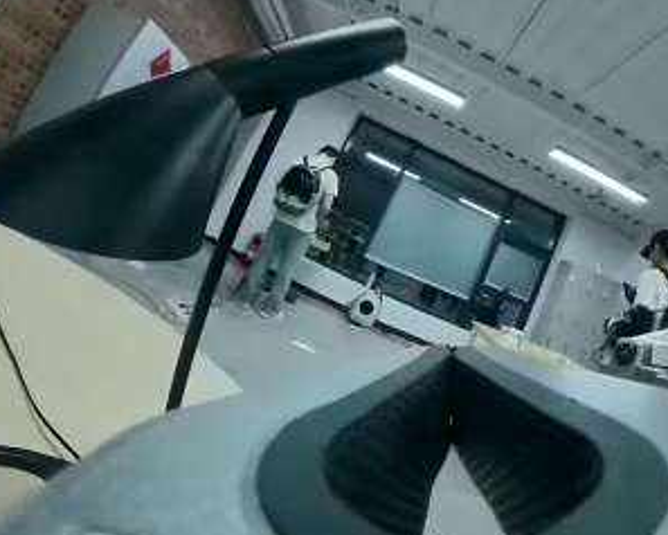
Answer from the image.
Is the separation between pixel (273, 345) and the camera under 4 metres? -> Yes.
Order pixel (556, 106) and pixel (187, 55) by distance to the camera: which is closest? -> Pixel (556, 106).
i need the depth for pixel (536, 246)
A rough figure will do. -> 4.3 metres.
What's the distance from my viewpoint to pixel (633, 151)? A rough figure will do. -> 2.2 metres.
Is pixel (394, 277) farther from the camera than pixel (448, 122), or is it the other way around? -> Pixel (394, 277).
